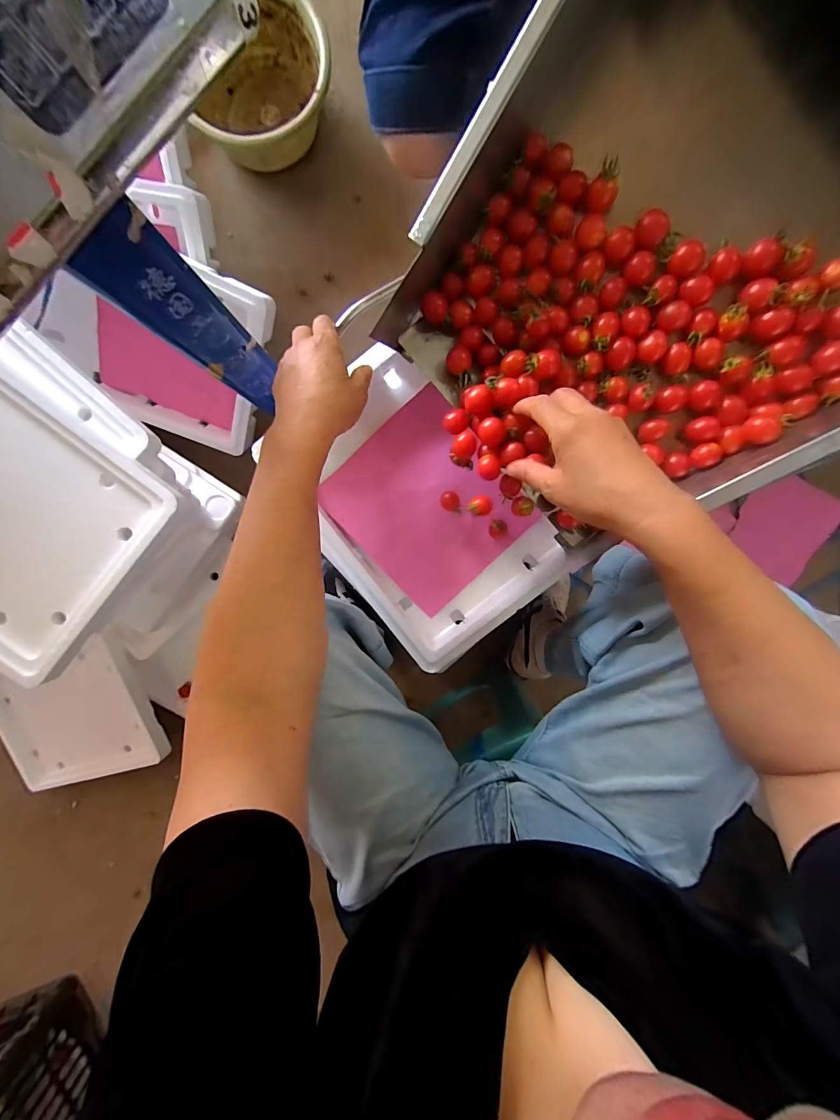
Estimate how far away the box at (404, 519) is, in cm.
47.0
